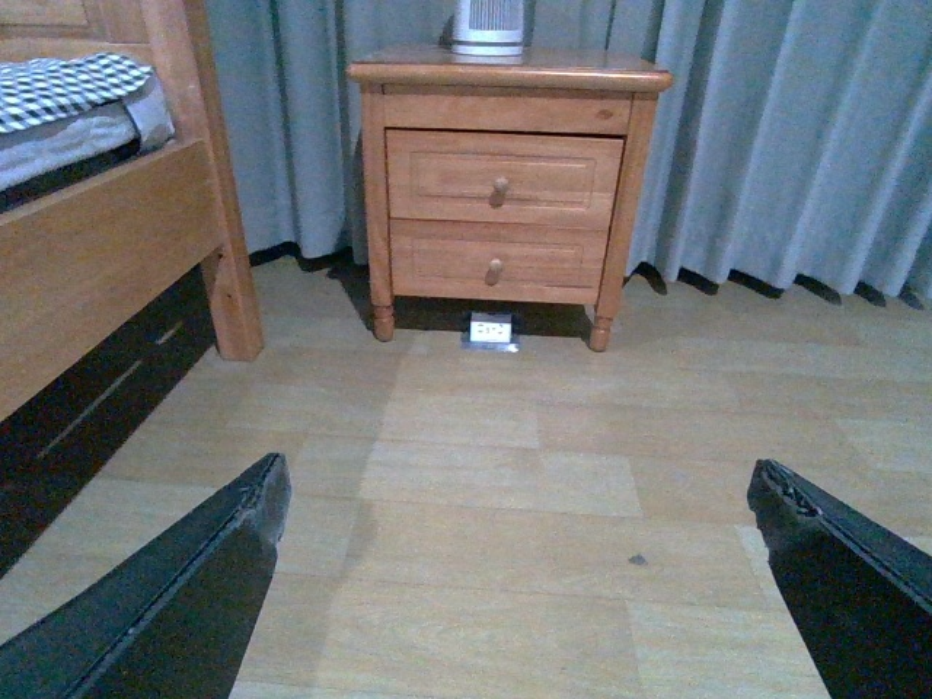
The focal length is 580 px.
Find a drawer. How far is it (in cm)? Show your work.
Position in the image: (447, 175)
Edge pixels: (389, 173), (615, 184)
Size in pixels = √((615 − 389)² + (184 − 173)²) = 226 px
True size ≈ 36.7 cm
Depth = focal length × true size / size in pixels = 580 × 36.7 / 226 = 94.2 cm
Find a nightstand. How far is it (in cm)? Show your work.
Position in the image: (503, 163)
Edge pixels: (366, 189), (636, 202)
Size in pixels = √((636 − 366)² + (202 − 189)²) = 270 px
True size ≈ 44.3 cm
Depth = focal length × true size / size in pixels = 580 × 44.3 / 270 = 95.2 cm
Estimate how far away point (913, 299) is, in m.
1.403
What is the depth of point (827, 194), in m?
1.210
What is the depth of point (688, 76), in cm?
110.3
